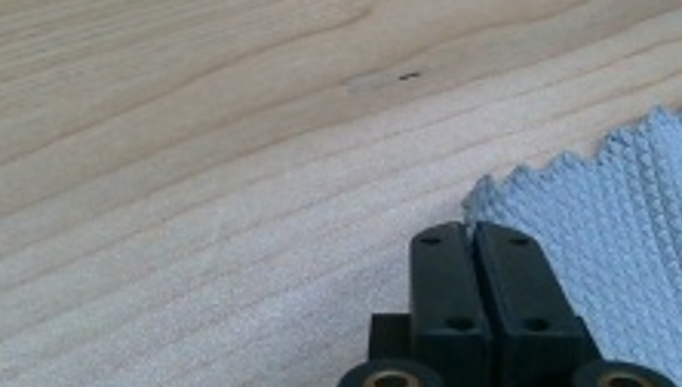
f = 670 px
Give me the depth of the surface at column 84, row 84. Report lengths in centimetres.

Roughly 13.5 cm from the viewpoint.

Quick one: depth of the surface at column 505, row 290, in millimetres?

Close to 81 mm.

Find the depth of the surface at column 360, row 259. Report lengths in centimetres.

Somewhere near 11.9 cm.

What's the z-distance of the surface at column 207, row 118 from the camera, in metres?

Approximately 0.134 m.

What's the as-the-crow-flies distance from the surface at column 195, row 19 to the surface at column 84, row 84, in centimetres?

approx 2.8 cm

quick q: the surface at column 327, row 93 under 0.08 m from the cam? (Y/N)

N

